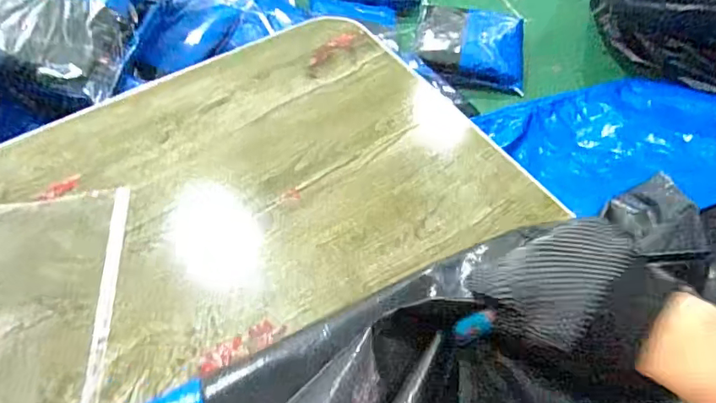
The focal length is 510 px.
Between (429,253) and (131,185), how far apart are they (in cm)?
32.4

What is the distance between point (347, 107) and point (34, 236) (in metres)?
0.35

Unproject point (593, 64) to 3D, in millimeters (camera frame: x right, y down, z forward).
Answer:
(625, -361, 1314)

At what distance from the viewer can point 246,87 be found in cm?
65.5

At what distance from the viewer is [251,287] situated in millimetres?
476

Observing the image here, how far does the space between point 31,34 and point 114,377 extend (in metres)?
0.53

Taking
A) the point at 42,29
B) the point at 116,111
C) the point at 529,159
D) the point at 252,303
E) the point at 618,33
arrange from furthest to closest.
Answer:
1. the point at 618,33
2. the point at 529,159
3. the point at 42,29
4. the point at 116,111
5. the point at 252,303

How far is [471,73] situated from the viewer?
1.23 meters

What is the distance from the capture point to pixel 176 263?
1.634 feet

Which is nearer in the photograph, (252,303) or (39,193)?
(252,303)

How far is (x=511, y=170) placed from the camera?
530 mm

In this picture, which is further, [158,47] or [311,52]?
[158,47]

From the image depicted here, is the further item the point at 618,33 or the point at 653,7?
the point at 618,33

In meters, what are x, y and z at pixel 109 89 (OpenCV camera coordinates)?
(-0.335, -0.150, 0.727)

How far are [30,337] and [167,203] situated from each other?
168mm

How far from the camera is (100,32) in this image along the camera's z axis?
2.414ft

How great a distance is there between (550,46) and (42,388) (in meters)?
1.39

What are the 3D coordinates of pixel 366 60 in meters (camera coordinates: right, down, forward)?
(0.013, -0.181, 0.665)

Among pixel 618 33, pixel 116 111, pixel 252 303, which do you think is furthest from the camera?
pixel 618 33

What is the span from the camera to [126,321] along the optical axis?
47.0cm

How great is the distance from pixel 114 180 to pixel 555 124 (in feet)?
2.92

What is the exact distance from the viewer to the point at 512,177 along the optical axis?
524 mm

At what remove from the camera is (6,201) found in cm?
56.6
